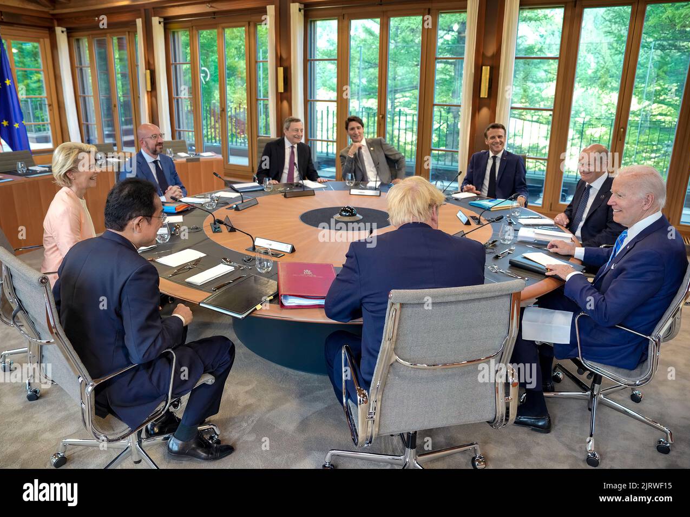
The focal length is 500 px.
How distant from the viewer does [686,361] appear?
3.27 m

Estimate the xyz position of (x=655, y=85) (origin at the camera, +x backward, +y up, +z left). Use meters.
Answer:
(-5.49, 1.92, -3.45)

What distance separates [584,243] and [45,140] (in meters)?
10.3

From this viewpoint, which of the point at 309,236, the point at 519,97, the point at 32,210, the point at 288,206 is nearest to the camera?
the point at 309,236

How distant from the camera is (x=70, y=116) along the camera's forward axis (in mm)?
9988

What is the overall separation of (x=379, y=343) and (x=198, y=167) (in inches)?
218

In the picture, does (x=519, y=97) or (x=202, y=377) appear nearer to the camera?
(x=202, y=377)

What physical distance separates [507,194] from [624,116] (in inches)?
89.1

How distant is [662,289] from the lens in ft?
7.15

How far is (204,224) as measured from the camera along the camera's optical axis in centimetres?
346

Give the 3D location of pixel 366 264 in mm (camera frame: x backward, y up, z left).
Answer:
(-1853, -23, -81)

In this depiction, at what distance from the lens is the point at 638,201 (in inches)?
90.4

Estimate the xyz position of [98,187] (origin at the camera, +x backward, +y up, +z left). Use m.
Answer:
(-5.81, 0.83, 2.88)

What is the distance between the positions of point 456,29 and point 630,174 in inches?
187

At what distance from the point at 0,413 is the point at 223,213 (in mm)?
1833

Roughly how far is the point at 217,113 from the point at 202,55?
0.97 metres

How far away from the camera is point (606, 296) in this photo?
2.22 m

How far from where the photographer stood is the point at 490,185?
467 centimetres

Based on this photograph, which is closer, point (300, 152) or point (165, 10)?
point (300, 152)

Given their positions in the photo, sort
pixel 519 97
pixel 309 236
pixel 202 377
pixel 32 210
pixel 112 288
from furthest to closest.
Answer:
1. pixel 519 97
2. pixel 32 210
3. pixel 309 236
4. pixel 202 377
5. pixel 112 288

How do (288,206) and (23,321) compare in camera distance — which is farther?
(288,206)

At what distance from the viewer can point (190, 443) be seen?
7.60ft
